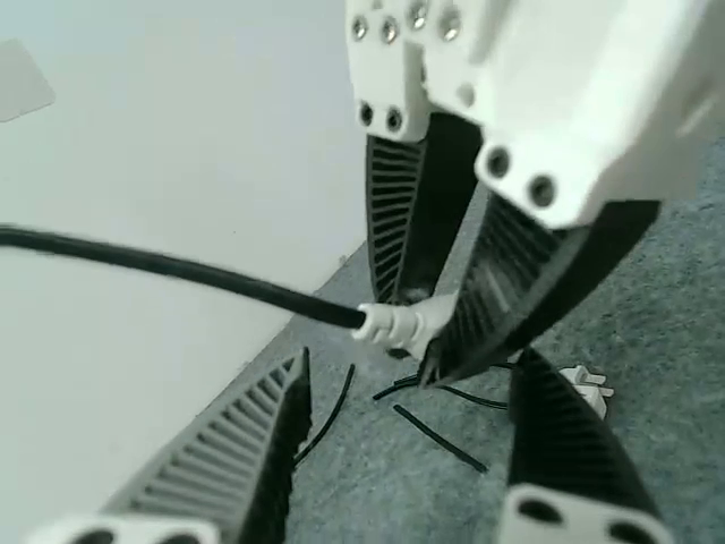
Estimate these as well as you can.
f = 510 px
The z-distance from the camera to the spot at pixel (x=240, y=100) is 56.6 centimetres.
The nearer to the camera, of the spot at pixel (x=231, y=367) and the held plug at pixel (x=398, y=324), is the held plug at pixel (x=398, y=324).
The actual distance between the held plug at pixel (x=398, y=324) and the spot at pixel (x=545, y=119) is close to 6.1 centimetres.
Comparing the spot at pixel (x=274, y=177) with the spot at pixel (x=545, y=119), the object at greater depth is the spot at pixel (x=274, y=177).
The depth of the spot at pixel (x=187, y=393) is 52.9 centimetres.
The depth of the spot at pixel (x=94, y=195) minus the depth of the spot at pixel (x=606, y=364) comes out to 13.1 centimetres.
